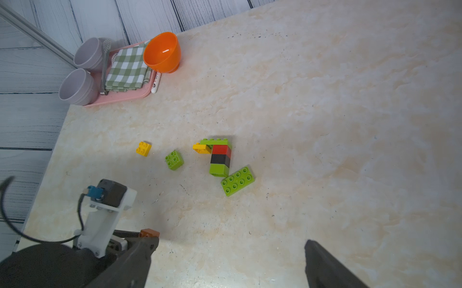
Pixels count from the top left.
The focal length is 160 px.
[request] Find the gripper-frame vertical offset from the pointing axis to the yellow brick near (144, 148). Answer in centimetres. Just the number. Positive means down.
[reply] 9.0
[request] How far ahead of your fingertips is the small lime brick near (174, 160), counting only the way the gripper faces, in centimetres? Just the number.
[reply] 25.7
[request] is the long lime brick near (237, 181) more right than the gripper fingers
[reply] yes
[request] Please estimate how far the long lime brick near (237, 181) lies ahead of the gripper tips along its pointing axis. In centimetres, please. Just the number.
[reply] 20.2
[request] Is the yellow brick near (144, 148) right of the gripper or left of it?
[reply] left
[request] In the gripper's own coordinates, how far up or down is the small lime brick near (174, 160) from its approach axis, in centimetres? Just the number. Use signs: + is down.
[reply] 9.0
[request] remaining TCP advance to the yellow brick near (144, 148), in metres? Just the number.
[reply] 0.316
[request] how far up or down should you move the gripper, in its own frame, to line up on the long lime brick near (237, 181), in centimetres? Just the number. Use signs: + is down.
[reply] 10.3
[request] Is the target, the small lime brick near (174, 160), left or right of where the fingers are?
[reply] left
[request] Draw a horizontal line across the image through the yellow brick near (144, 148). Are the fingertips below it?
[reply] yes
